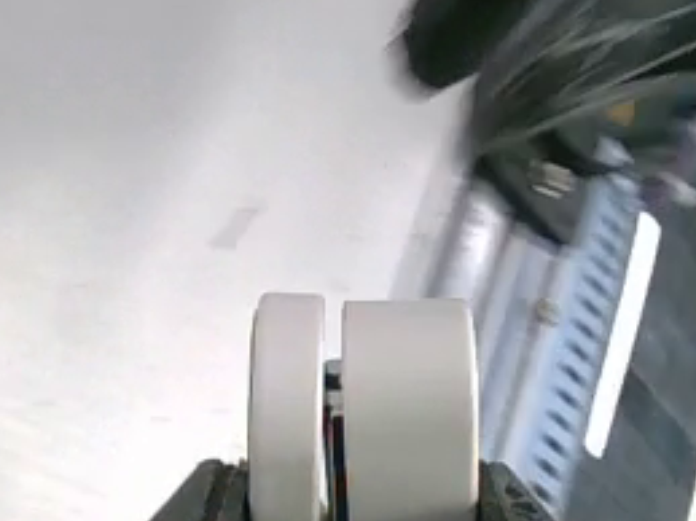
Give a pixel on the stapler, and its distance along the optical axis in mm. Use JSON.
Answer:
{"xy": [404, 503], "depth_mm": 122}

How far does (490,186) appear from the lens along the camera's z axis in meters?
0.41

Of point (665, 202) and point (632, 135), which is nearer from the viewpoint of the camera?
point (632, 135)

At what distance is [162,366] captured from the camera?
0.958 ft

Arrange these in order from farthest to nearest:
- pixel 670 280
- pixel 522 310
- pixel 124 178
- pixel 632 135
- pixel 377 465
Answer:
pixel 670 280 > pixel 632 135 > pixel 522 310 > pixel 124 178 > pixel 377 465

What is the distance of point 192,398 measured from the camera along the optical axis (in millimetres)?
298

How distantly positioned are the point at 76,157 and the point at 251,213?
0.06 metres

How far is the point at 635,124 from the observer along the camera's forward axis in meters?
0.49

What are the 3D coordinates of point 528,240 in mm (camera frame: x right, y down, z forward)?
(73, -8, 428)

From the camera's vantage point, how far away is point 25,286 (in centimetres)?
26.4

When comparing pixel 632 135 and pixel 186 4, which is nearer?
pixel 186 4

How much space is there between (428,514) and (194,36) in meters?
0.22

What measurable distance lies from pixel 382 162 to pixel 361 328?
0.793 feet

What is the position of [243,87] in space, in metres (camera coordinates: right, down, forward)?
(-0.031, -0.051, 0.322)

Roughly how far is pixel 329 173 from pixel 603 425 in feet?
0.65

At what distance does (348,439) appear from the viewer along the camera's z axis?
0.12 metres

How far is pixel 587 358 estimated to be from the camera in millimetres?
455

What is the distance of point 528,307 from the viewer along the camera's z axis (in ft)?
1.39
